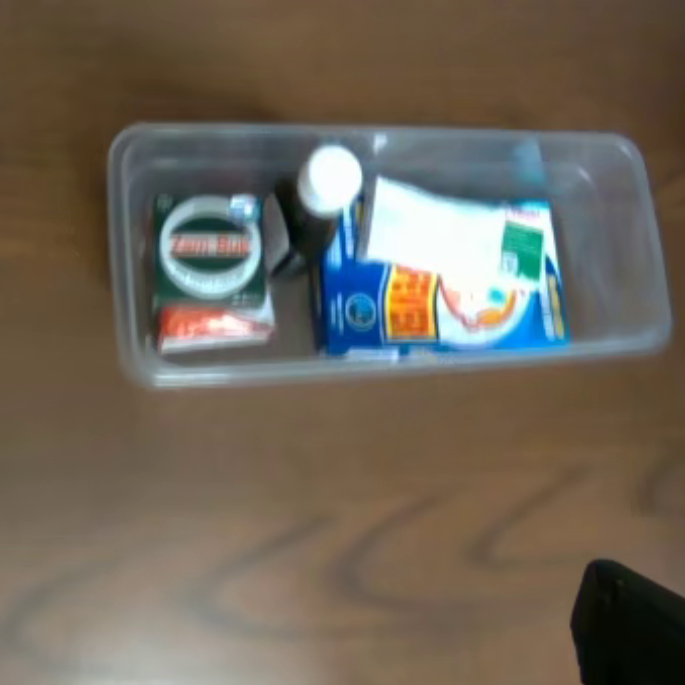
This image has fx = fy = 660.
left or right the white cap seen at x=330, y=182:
right
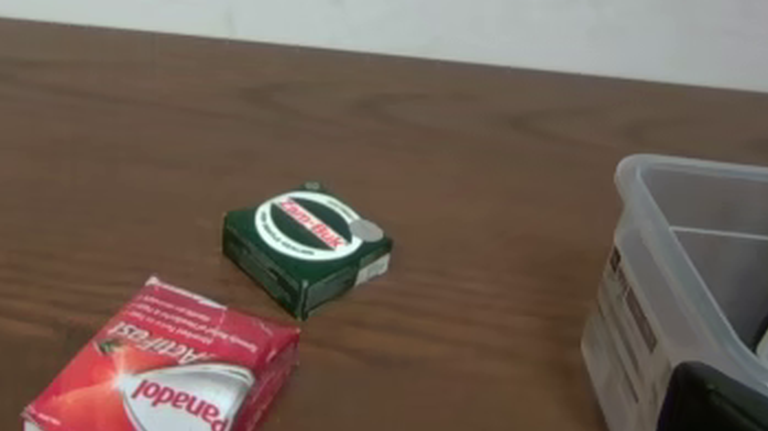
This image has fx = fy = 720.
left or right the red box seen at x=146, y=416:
left
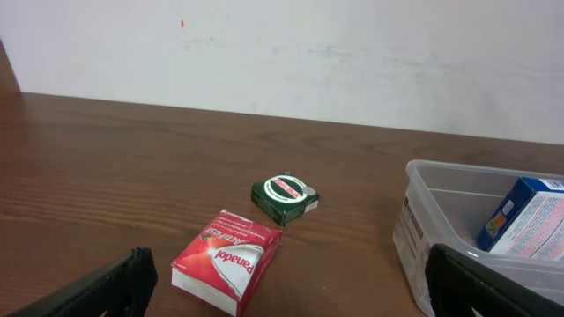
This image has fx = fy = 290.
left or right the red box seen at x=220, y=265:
left
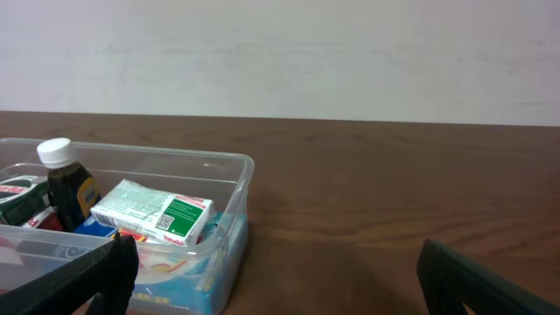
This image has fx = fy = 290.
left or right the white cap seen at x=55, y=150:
left
